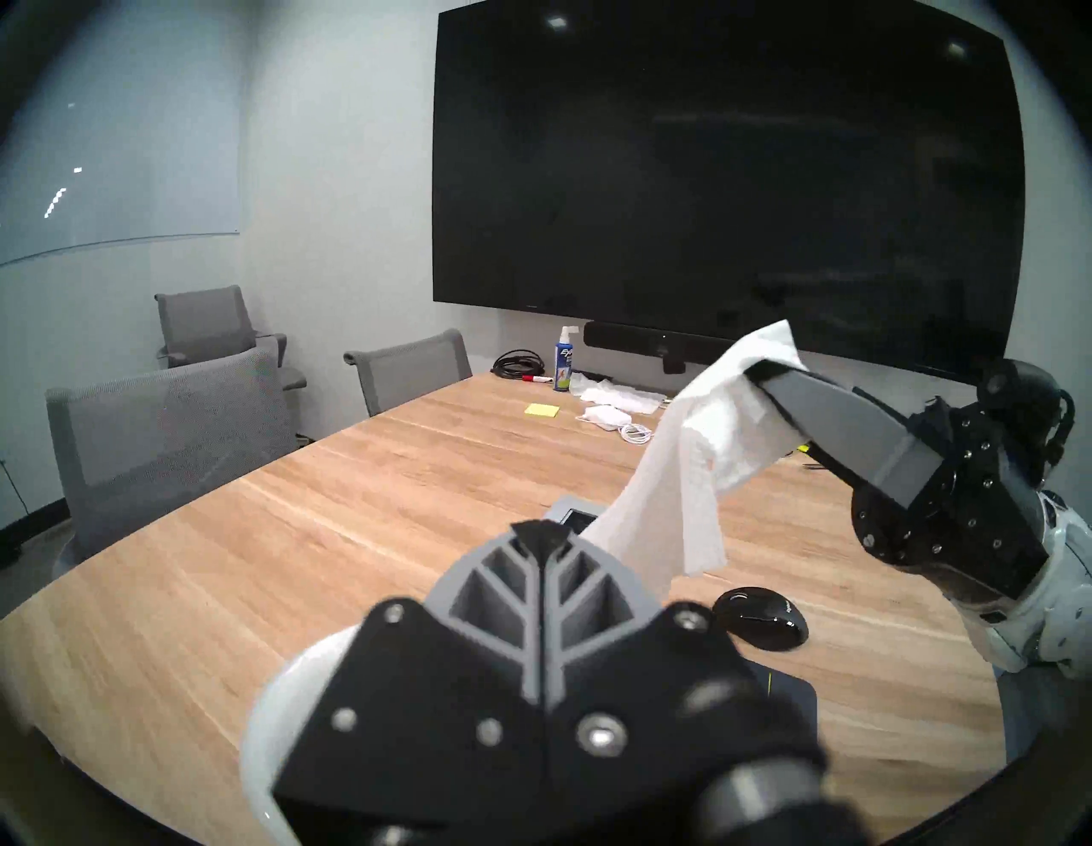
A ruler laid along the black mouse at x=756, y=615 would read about 9.9 cm.
